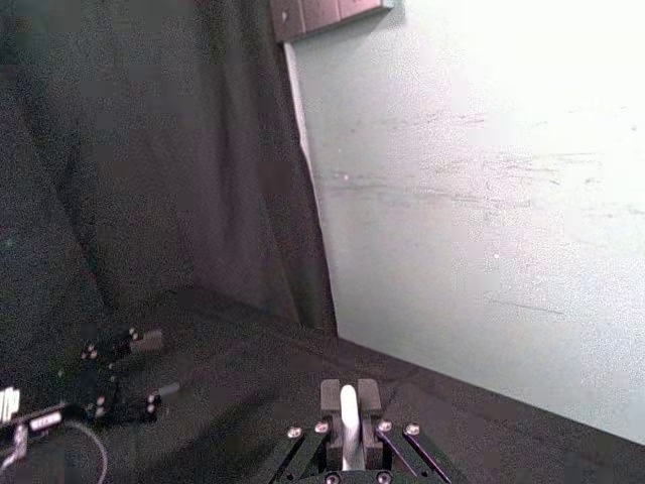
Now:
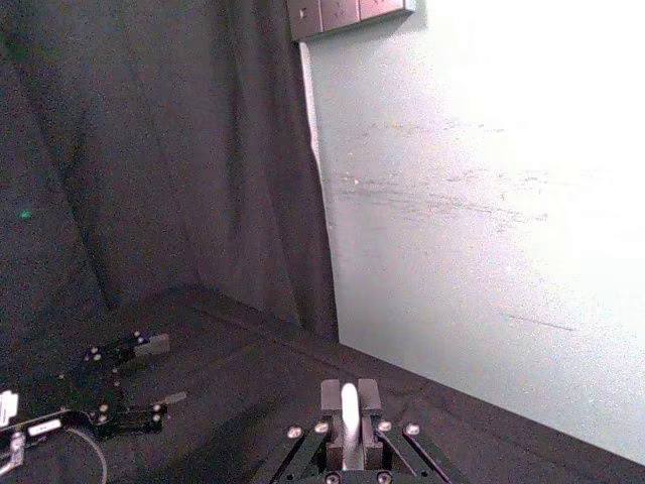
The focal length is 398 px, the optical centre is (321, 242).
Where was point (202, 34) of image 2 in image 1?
[187, 40]
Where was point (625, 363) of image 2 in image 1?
[611, 343]
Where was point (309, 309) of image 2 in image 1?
[307, 304]
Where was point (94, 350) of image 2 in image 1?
[90, 348]
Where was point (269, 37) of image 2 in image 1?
[254, 40]
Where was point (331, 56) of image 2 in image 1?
[315, 56]
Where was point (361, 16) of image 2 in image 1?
[341, 15]
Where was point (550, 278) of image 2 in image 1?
[536, 264]
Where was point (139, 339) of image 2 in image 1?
[134, 336]
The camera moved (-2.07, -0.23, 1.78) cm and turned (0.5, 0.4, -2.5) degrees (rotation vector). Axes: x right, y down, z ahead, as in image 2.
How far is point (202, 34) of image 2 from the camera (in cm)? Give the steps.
In image 1: (187, 40)
Lens distortion: small
Corrected for the turn = (187, 40) rotated by (-0.5, -0.4, 2.5) degrees = (193, 38)
Disparity in x = 193 - 202 = -9 px, too small to triangulate
Estimated depth ≈ 74.1 cm
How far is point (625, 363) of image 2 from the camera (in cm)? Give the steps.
In image 1: (611, 343)
Lens distortion: small
Corrected for the turn = (611, 343) rotated by (-0.5, -0.4, 2.5) degrees = (603, 359)
Disparity in x = 603 - 625 = -22 px
Pixels from centre = 603 - 321 = 282 px
Depth = (focal length × move right - pixels from centre × move ahead) / disparity = (398 × (-2.07) - 282 × 1.78) / (-22) = (-823.86 - 501.96) / (-22) = -1325.82 / (-22) = 60.3 cm
